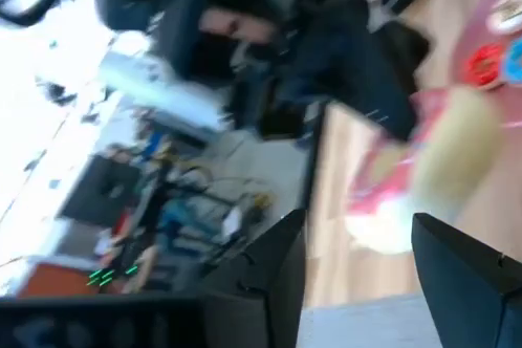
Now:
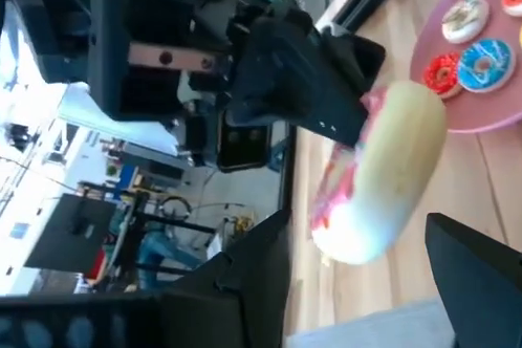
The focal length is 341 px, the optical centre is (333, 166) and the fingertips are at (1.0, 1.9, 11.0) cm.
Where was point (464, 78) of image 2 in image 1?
[508, 70]
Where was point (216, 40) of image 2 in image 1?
[277, 11]
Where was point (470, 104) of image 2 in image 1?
[510, 97]
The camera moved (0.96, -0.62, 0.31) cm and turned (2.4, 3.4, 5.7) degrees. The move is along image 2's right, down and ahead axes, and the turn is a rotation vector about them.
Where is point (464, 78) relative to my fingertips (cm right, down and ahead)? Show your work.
In image 1: (508, 70)
Lens distortion: small
Without the rotation = (508, 70) rotated by (-2.4, -3.4, -5.7) degrees = (472, 72)
Shift in x = 472 - 464 = 8 px, too small to triangulate
Estimated depth: about 31.7 cm
Right of the camera: about 12.3 cm
Down from the camera: about -8.3 cm
Offset = (right, down, depth) - fingertips = (12.3, -8.3, 31.7) - (1.0, 1.9, 11.0) = (11.3, -10.2, 20.7) cm
Between the fingers? no
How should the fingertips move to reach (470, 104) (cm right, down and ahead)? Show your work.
In image 1: (510, 97)
Lens distortion: small
Without the rotation = (510, 97) rotated by (-2.4, -3.4, -5.7) degrees = (477, 98)
Shift in x = 477 - 470 = 7 px, too small to triangulate
Estimated depth: about 32.3 cm
Right of the camera: about 13.1 cm
Down from the camera: about -6.0 cm
Offset = (right, down, depth) - fingertips = (13.1, -6.0, 32.3) - (1.0, 1.9, 11.0) = (12.1, -7.9, 21.3) cm
Between the fingers? no
